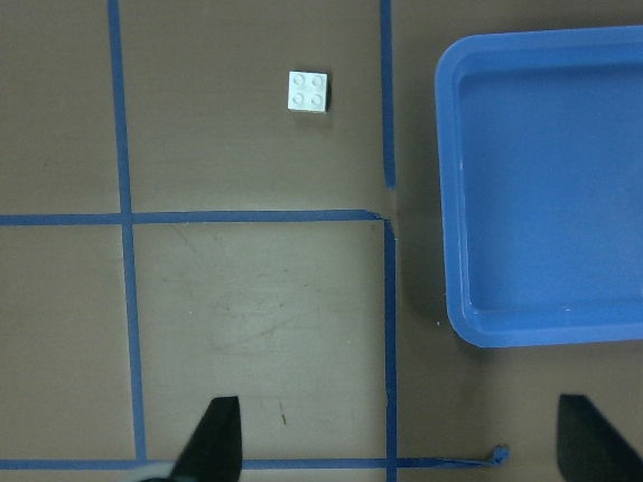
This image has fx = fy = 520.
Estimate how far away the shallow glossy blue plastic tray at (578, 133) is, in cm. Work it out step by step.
Physical size ≈ 26.8 cm
Edges: (574, 30), (591, 341)
Size in pixels = √((591 − 574)² + (341 − 30)²) = 311 px
Depth = focal length × physical size / size in pixels = 520 × 26.8 / 311 = 44.8 cm
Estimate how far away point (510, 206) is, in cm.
47.6
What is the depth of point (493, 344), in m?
0.464
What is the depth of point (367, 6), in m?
0.460
